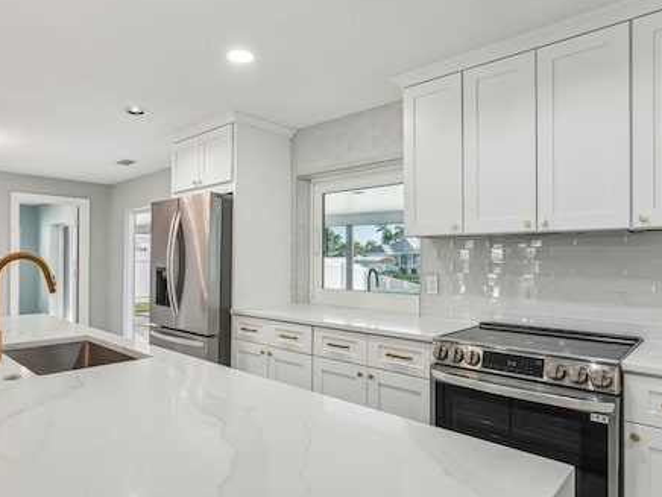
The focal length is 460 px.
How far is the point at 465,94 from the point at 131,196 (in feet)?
15.6

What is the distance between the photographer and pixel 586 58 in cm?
210

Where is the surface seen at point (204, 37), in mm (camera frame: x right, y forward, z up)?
(-620, 2245, 1024)

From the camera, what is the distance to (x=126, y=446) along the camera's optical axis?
0.88 meters

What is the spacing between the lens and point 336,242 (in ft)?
12.0

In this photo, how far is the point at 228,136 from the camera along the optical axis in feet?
11.1

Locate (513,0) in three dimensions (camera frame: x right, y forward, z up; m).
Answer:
(0.76, 1.98, 1.03)

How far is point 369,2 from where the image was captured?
1973 mm

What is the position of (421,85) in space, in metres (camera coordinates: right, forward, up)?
(0.50, 2.64, 0.91)

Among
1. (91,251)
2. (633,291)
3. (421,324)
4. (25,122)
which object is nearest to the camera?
(633,291)

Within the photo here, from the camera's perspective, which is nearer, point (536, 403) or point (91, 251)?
point (536, 403)

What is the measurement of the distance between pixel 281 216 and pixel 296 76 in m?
1.22

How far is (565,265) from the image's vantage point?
2386 mm

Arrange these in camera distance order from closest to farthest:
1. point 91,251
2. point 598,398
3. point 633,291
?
point 598,398 < point 633,291 < point 91,251

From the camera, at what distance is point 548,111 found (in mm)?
2190

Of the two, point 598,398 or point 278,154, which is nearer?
point 598,398

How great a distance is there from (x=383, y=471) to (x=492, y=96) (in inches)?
81.7

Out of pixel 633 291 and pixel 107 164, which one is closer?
pixel 633 291

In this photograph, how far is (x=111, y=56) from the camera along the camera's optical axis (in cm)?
243

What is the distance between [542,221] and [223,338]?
7.05ft

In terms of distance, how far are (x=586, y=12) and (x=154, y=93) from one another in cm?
242

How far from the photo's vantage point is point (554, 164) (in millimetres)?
2172

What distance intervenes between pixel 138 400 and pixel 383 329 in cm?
146
